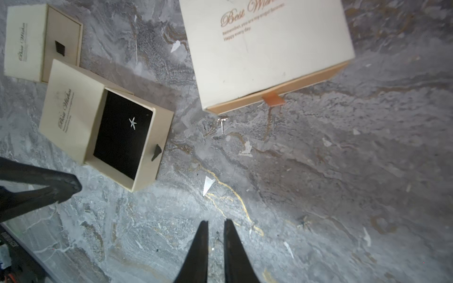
### Sideways and up-down adjustment to point the claw at the box at column 111, row 129 (inches)? Just the number. Use signs: + is right and down.
[-4.3, -1.0]

